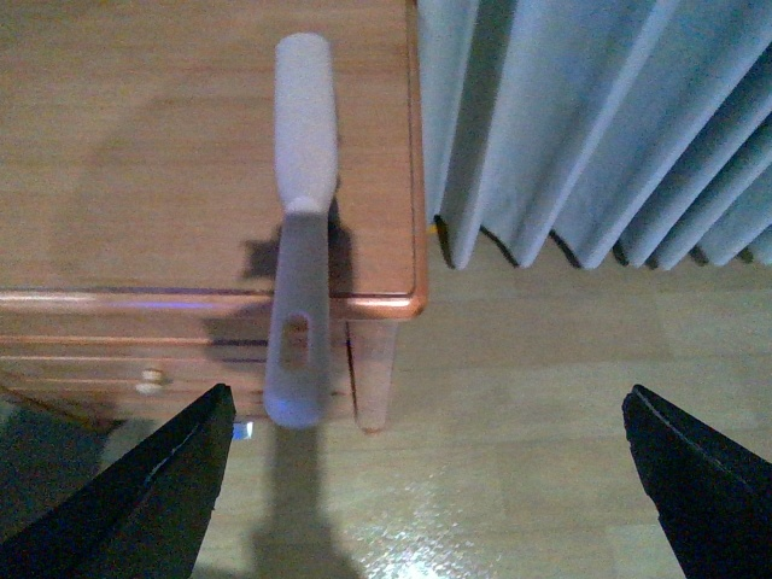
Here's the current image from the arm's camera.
end effector tip to the brush at (303, 205) distance - 0.184 metres.
